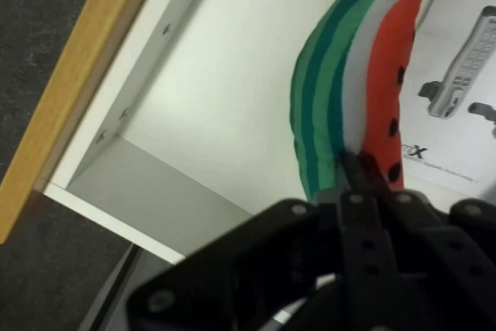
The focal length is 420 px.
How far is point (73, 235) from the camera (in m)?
1.529
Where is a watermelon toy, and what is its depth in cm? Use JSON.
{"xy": [352, 62], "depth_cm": 15.8}
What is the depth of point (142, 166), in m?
0.383
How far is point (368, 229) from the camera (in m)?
0.105
